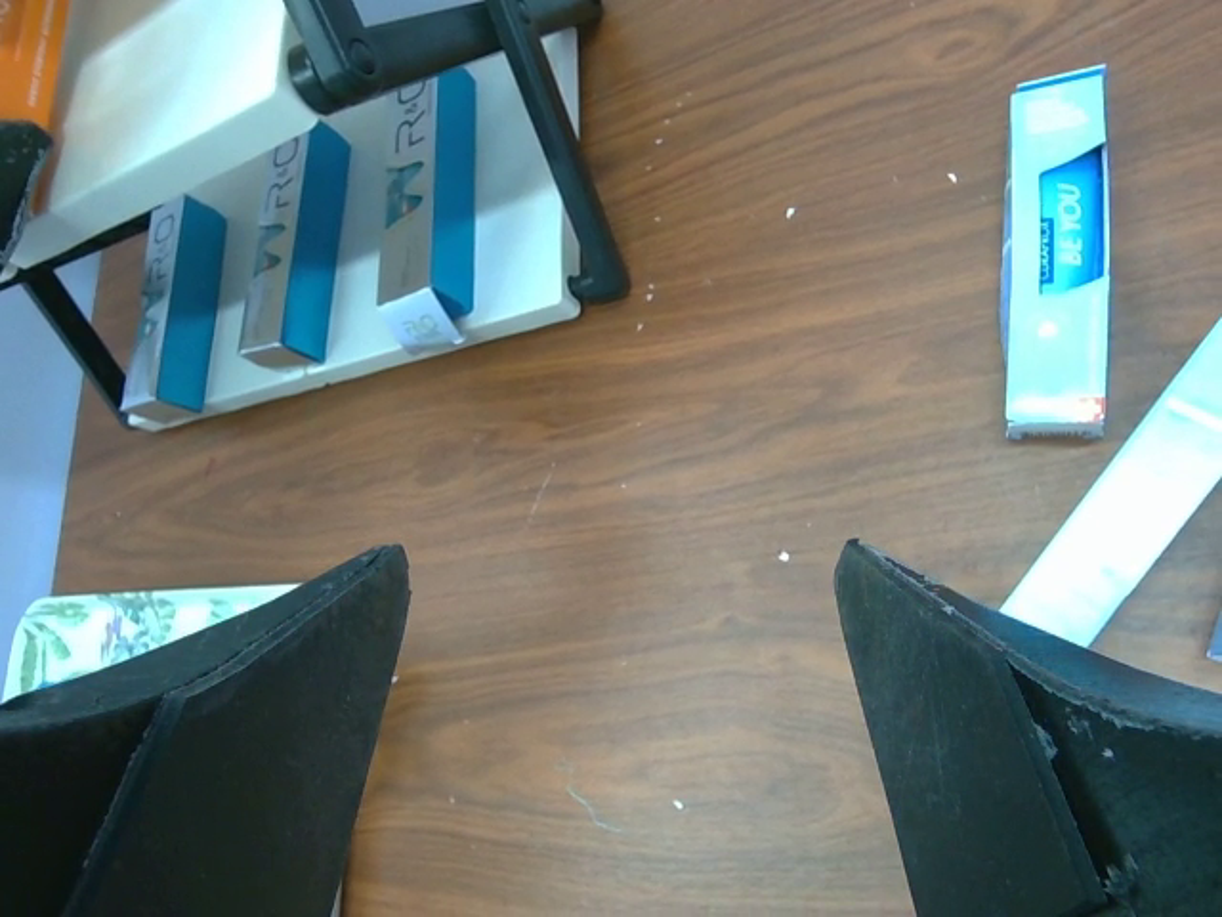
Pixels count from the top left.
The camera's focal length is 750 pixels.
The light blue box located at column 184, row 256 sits 614mm from the camera.
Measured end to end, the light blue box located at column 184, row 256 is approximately 190mm.
